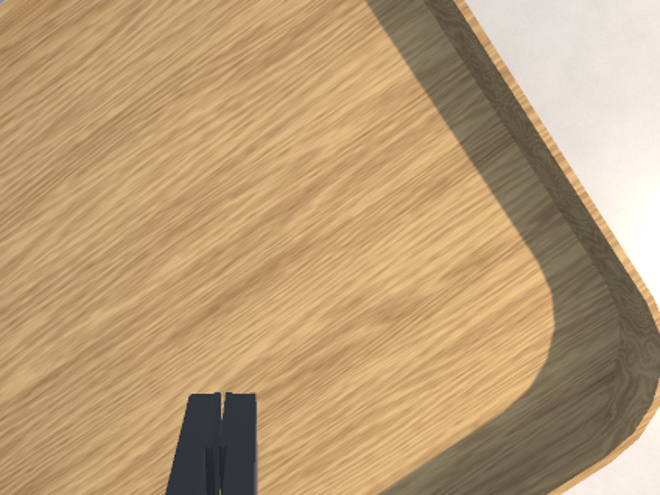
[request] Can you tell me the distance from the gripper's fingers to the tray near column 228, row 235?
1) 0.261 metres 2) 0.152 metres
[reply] 2) 0.152 metres
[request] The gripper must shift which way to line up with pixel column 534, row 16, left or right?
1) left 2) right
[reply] 2) right
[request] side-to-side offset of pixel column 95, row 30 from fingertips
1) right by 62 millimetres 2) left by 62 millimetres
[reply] 2) left by 62 millimetres
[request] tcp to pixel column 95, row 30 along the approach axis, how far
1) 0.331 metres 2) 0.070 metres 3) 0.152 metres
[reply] 3) 0.152 metres
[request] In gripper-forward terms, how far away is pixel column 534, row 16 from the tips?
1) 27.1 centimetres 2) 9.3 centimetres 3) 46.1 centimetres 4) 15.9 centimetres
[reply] 4) 15.9 centimetres
